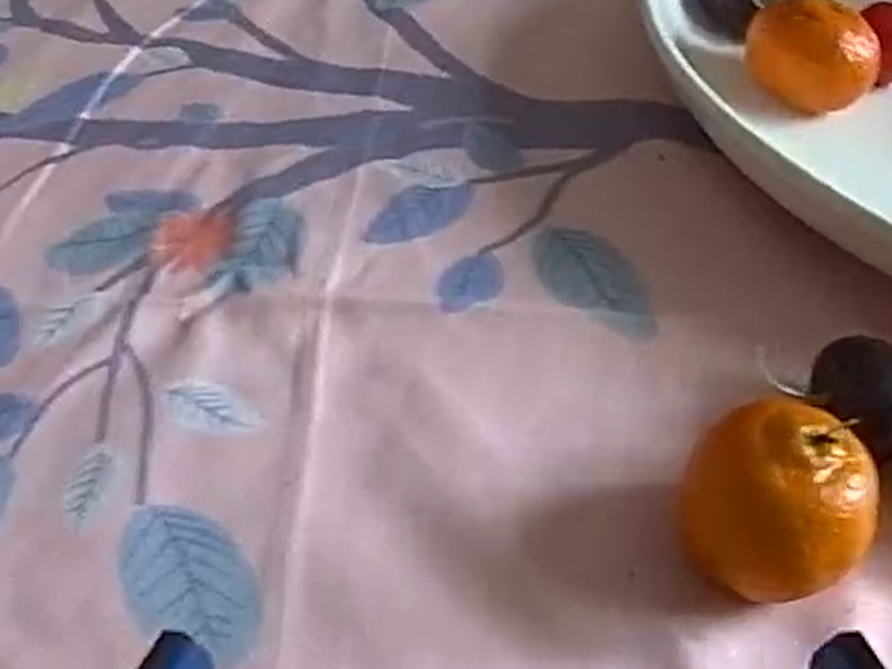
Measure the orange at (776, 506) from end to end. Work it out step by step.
Physical span: about 3.9 cm
Edges: (727, 589), (831, 416)
Span in pixels = sqrt((831 - 727)^2 + (589 - 416)^2) = 202 px
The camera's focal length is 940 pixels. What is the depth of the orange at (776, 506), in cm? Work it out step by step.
Distance = focal length * physical span / span in pixels = 940 * 3.9 / 202 = 18.1 cm
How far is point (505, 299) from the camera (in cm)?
23.7
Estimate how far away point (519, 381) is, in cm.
21.9
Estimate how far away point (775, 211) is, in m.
0.265
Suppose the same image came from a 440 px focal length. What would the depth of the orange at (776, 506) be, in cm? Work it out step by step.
Distance = focal length * physical span / span in pixels = 440 * 3.9 / 202 = 8.5 cm
